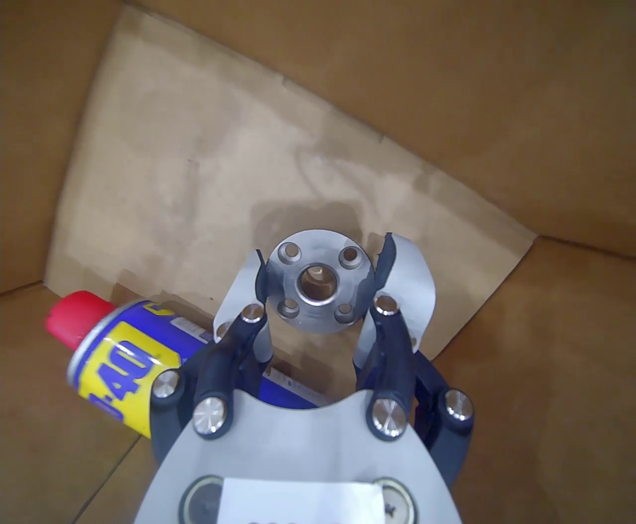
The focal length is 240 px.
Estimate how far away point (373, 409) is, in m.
0.057
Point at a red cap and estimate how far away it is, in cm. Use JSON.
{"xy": [75, 314], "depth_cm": 13.3}
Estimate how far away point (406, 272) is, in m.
0.090
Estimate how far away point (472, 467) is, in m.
0.100
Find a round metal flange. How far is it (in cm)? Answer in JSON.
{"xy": [318, 282], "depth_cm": 11.9}
